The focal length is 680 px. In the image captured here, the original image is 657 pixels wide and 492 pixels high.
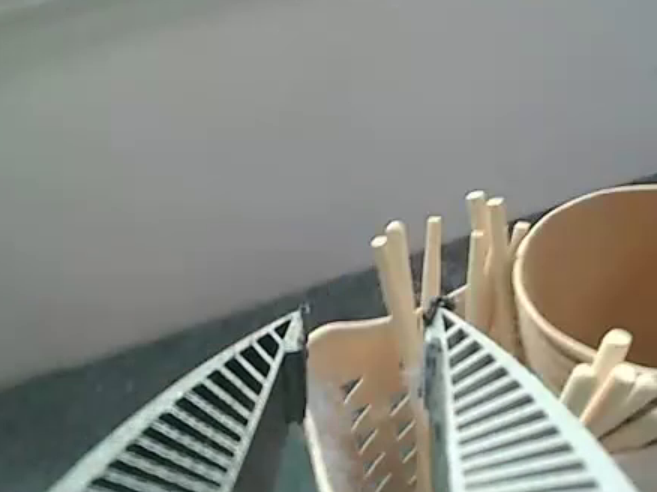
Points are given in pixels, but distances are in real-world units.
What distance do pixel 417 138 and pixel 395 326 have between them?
8.77 inches

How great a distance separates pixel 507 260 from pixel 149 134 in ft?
0.801

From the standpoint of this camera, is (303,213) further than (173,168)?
Yes

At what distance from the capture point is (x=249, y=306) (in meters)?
0.480

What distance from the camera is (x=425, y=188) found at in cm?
45.7

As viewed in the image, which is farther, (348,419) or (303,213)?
(303,213)

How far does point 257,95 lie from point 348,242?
0.130 meters

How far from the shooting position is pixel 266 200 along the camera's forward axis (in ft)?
1.410

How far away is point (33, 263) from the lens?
0.414 metres

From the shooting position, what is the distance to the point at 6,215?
0.390 m

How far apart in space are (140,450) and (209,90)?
308 millimetres

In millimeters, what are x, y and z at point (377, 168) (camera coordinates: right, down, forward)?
(32, -50, 438)

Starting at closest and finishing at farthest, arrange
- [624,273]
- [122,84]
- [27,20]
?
[624,273] → [27,20] → [122,84]

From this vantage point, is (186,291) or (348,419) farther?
(186,291)

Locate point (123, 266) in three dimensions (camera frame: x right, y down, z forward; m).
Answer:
(-0.131, 0.013, 0.433)

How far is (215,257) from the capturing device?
0.446 metres

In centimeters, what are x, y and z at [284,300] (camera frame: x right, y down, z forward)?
(-3.1, 3.9, 48.2)

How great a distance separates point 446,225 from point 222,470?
0.405 metres

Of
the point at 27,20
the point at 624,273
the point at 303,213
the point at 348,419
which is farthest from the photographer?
the point at 303,213

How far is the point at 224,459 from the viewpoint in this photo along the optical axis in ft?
0.306

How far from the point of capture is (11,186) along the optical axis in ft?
1.246

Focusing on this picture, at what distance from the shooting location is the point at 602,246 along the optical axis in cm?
22.2

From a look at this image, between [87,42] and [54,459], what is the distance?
24.8cm
